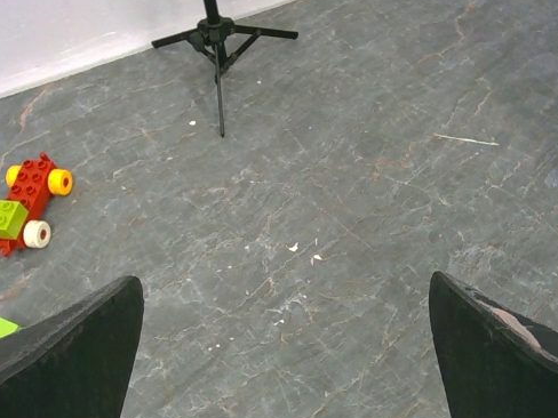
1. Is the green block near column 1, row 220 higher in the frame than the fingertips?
Yes.
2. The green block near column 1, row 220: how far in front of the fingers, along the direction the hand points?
0.21 meters.
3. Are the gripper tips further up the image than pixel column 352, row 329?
Yes.
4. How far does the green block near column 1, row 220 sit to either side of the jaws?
About 0.26 meters to the left, I think.
